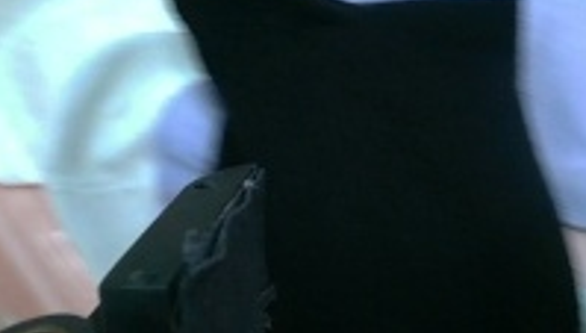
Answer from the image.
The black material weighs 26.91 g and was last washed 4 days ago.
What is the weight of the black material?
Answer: The black material weighs 26.91 g.
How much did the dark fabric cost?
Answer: Can't tell from the photo.
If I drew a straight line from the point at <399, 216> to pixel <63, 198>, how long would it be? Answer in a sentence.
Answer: From the point at <399, 216> to pixel <63, 198> it is 3.5 in.
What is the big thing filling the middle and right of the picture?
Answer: It looks like a piece of plain black cloth.
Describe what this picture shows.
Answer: A close, blurry view shows a large black piece of what looks like fabric, with a dark gripper finger with a ragged edge at the lower left and pale white and bluish material behind.
